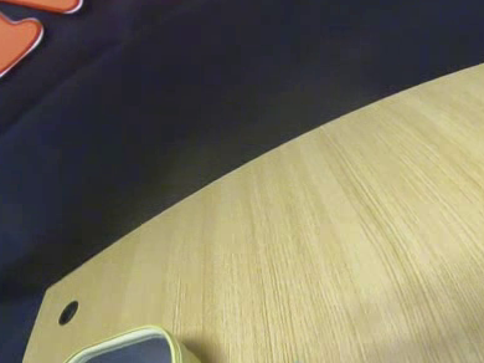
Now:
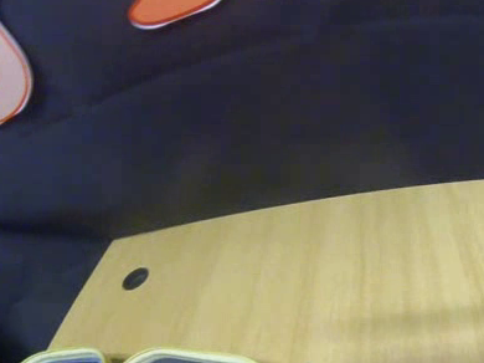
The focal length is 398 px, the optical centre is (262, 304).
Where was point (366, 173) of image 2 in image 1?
[233, 145]
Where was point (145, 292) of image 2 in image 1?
[77, 321]
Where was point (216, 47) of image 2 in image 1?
[55, 78]
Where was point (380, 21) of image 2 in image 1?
[180, 6]
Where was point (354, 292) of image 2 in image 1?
[251, 250]
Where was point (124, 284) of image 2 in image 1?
[60, 321]
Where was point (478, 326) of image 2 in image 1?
[377, 243]
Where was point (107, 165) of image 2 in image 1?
[7, 214]
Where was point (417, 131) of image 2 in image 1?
[258, 90]
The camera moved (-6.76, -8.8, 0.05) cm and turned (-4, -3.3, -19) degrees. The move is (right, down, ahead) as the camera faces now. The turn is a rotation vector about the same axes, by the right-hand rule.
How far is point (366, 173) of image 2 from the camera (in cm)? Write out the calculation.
Match in image 1: (233, 145)
Lens distortion: too large to triangulate
Estimated depth ~ 53.9 cm
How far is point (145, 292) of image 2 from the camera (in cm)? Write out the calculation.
Match in image 1: (77, 321)
Lens distortion: too large to triangulate
Estimated depth ~ 64.5 cm
